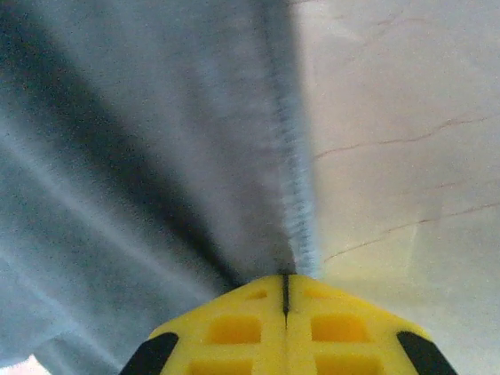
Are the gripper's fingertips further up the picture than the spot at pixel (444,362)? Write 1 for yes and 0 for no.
1

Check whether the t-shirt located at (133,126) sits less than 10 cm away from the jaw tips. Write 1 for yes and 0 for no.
1

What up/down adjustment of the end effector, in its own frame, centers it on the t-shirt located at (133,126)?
up 4.3 cm

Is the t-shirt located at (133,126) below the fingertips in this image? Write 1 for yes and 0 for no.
0

